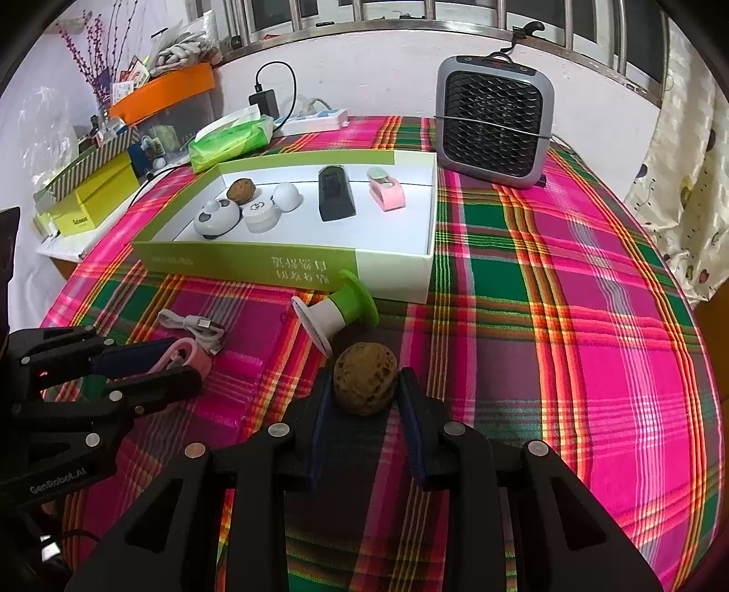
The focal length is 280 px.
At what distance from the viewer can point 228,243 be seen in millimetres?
150

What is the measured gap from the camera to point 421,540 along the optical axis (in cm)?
8.1

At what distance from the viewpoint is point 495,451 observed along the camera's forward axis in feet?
0.232

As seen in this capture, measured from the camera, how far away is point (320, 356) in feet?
0.464

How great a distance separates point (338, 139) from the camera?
367mm

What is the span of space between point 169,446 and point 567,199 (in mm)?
405

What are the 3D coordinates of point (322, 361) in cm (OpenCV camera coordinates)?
(-2.0, 2.8, 13.9)

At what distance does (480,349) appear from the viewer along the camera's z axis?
0.443 ft

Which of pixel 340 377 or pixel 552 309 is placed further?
pixel 552 309

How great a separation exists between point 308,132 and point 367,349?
445 millimetres

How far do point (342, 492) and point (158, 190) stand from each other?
0.499m

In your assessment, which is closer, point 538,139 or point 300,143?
point 538,139

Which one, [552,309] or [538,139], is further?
[538,139]

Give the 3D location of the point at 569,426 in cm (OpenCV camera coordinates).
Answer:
(10.2, 6.0, 10.1)

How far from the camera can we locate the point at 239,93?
49.1 cm

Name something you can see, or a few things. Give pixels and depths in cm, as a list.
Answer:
- walnut (365, 385): 10.5 cm

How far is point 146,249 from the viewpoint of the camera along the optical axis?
176 millimetres

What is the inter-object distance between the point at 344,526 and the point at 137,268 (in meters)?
0.281
